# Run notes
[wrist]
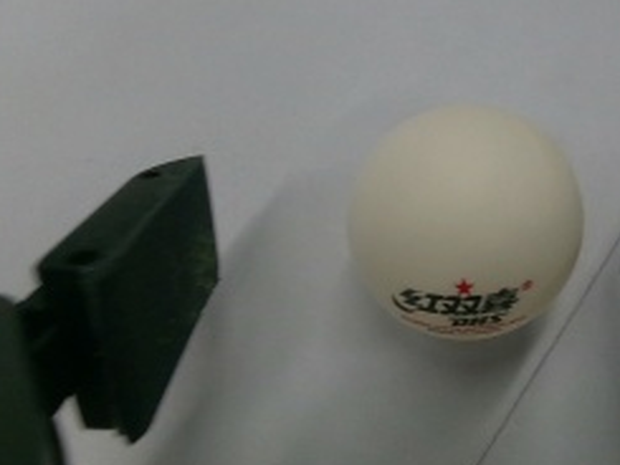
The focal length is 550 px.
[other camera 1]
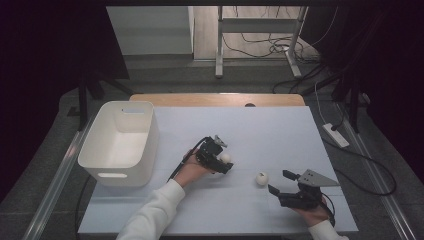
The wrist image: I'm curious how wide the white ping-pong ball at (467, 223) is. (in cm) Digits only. 3.6
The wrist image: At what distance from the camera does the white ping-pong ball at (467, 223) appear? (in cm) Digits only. 7.6
